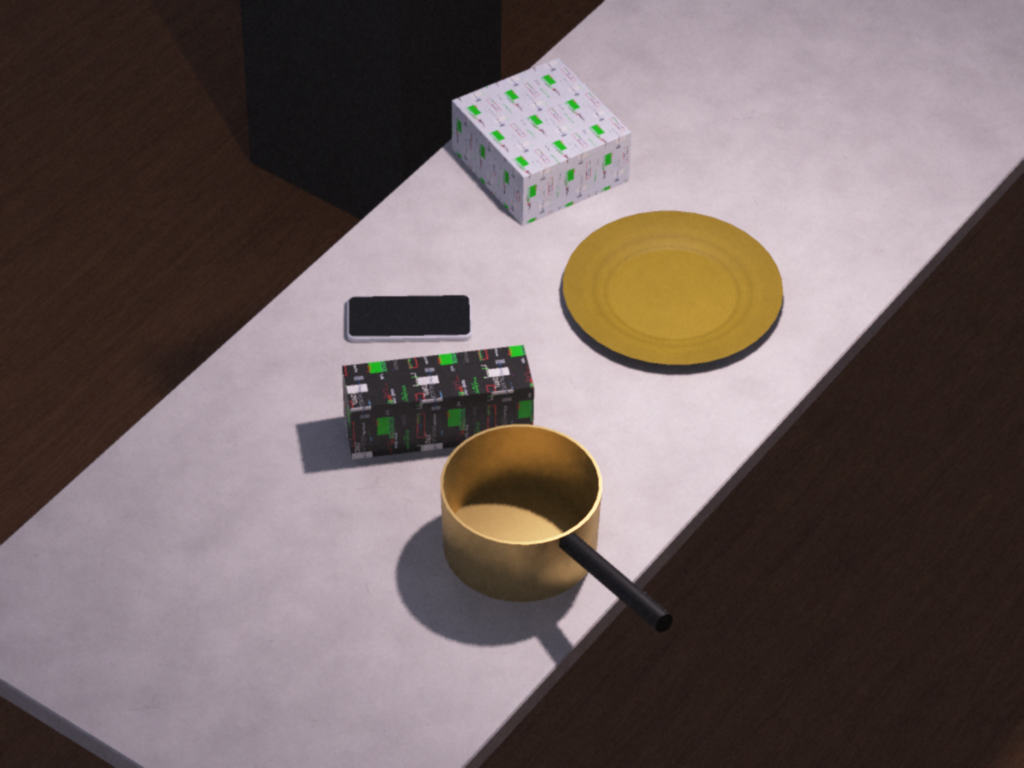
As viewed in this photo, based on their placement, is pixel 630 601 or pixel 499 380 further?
pixel 499 380

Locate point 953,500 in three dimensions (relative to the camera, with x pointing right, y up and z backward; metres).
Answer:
(0.651, -0.172, -4.827)

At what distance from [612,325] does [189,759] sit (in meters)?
0.753

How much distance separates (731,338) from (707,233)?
173mm

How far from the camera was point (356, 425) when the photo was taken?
3542mm

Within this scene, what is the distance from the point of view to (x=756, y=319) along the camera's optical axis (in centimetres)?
372.0

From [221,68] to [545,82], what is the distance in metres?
1.676

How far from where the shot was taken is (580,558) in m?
3.359

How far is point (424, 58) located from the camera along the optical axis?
4984mm

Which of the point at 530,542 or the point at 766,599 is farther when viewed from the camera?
the point at 766,599

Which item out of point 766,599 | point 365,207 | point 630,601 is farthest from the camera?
point 365,207

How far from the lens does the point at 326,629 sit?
11.200 ft

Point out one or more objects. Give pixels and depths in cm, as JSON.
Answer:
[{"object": "phone", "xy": [409, 318], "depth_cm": 372.2}, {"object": "box", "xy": [434, 399], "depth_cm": 353.4}]

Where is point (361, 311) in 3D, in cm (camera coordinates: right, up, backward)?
(-17.1, 8.3, -372.9)

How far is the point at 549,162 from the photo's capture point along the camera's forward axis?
3.803 m

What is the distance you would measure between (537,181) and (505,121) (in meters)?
0.095

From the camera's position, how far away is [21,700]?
3360mm

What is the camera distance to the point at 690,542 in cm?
476.4
